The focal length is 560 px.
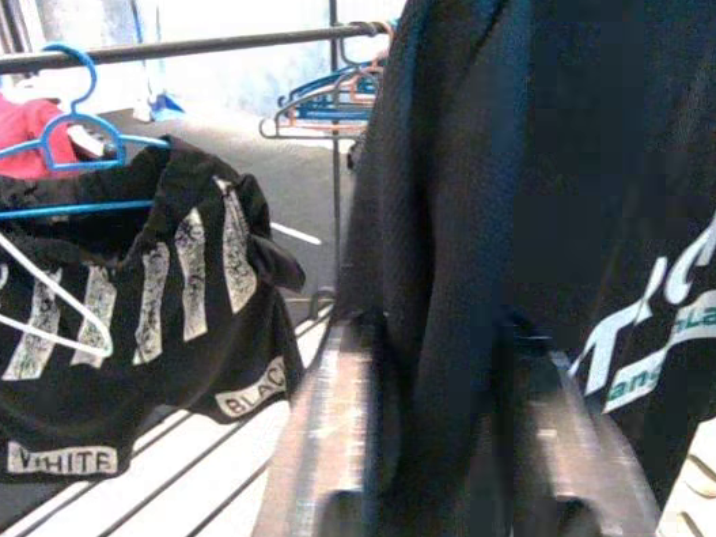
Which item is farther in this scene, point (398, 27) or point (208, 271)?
point (208, 271)

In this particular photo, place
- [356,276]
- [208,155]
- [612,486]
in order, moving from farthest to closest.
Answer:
[208,155] > [356,276] > [612,486]

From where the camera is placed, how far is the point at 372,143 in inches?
3.41

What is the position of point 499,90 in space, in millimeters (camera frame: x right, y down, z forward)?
(19, -24, 74)

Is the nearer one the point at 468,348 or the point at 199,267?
the point at 468,348

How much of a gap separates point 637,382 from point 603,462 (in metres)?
0.23

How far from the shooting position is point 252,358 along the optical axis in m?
0.65

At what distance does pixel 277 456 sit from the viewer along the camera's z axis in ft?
0.22

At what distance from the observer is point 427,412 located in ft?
0.27

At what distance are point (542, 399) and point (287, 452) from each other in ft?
0.11

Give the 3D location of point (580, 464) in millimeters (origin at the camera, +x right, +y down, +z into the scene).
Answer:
(27, 23, 65)

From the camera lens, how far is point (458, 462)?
0.279 feet

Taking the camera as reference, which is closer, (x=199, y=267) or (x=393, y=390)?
(x=393, y=390)

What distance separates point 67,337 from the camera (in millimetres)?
591

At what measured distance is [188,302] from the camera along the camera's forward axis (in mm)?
591

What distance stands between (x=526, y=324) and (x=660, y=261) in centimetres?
15.0

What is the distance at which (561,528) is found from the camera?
63mm

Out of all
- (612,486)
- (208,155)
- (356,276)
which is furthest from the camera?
(208,155)

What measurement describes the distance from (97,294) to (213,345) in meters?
0.13

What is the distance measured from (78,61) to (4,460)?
1.561 feet

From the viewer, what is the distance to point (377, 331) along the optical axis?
8.3 cm

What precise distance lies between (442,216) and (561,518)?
0.137ft

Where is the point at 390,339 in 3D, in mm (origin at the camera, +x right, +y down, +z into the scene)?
(5, 11, 84)
